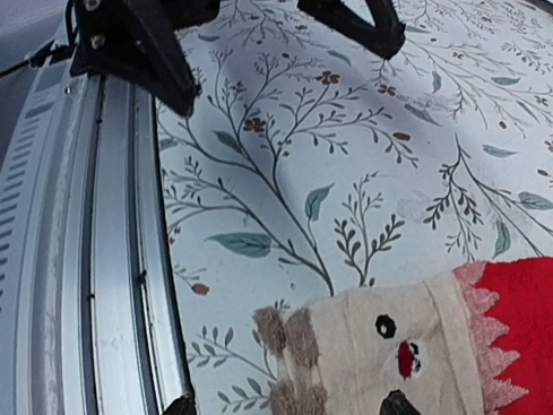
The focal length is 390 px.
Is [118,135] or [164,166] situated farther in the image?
[118,135]

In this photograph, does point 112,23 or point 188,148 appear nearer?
point 112,23

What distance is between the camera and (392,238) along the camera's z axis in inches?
7.41

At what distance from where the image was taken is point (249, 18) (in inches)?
14.47

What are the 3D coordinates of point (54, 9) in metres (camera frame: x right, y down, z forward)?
(-0.348, -0.311, 0.482)

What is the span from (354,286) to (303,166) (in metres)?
0.081

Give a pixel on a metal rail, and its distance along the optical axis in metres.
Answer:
(67, 287), 0.179 metres

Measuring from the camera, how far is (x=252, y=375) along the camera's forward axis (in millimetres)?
150

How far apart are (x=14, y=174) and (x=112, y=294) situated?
0.144 meters

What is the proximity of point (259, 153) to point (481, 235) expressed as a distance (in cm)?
13.7

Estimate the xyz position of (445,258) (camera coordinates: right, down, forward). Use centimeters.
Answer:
(8.4, 2.5, 17.9)

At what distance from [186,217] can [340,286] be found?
3.55 inches

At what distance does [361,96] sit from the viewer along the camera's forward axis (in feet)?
0.873

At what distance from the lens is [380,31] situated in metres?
0.156

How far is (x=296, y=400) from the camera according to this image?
131 millimetres

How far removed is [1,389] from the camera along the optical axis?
0.463 feet

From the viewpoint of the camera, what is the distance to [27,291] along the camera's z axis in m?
0.177

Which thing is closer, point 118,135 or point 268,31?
point 118,135
